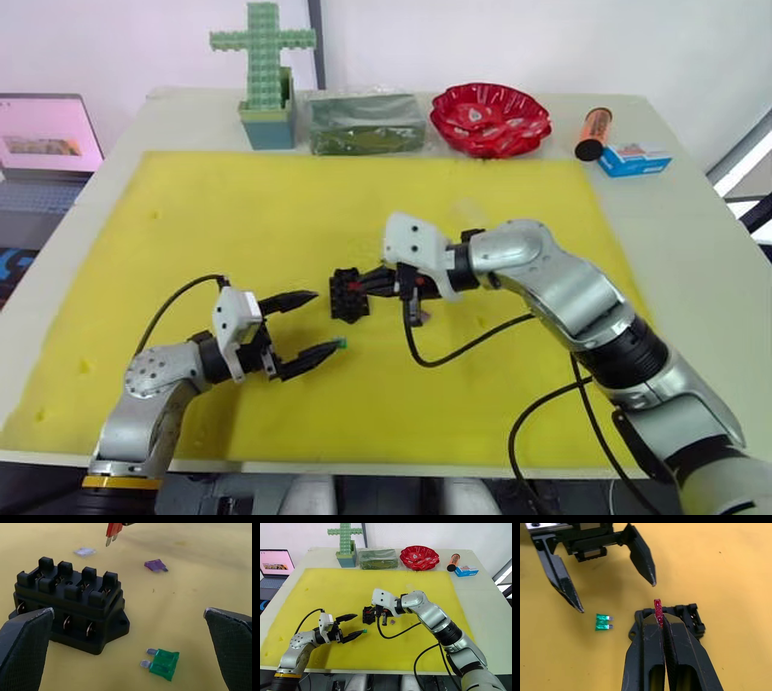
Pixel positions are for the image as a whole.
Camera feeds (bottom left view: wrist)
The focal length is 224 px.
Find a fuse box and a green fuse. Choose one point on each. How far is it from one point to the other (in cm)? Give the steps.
Fuse box: at (70, 604), depth ≈ 13.7 cm
Green fuse: at (164, 662), depth ≈ 13.0 cm
Gap in the image plane ≈ 6.5 cm
Depth gap = 13.7 - 13.0 = 0.7 cm
Distance = sqrt(gap in the image plane^2 + depth gap^2) = sqrt(6.5^2 + 0.7^2) = 6.5 cm
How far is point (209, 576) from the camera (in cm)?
22.5
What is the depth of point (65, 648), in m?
0.141
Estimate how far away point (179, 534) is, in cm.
32.1
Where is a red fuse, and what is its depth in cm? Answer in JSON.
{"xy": [112, 523], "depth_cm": 12.5}
